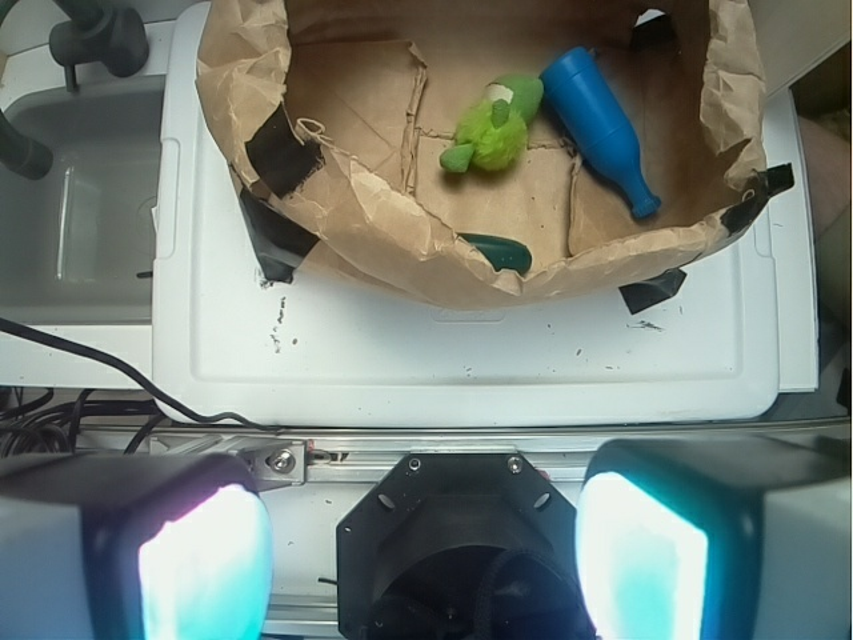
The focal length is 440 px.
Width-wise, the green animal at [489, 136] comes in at 4.1 centimetres.
